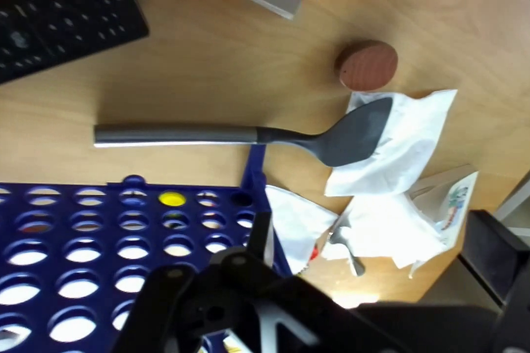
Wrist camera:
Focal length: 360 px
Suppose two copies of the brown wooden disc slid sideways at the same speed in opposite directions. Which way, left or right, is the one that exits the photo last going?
left
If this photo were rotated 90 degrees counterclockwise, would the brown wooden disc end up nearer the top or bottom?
top
